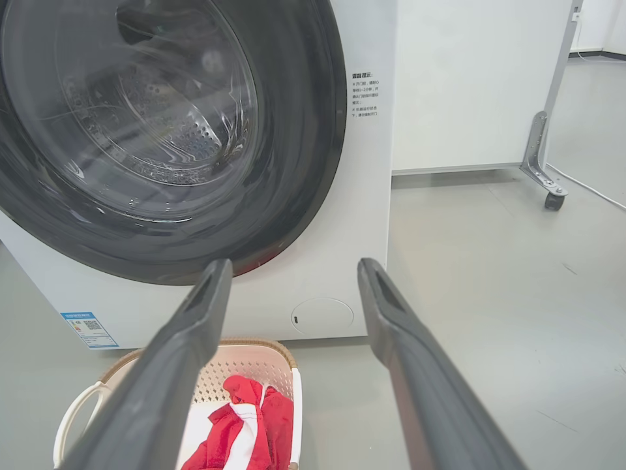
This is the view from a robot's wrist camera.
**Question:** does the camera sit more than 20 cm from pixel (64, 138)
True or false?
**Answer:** true

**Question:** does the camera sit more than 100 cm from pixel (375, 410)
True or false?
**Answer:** false

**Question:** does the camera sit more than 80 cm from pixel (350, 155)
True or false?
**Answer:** false

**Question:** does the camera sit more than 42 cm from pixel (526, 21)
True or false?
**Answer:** true

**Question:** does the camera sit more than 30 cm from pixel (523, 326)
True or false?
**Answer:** true

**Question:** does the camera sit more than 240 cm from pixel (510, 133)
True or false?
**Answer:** false

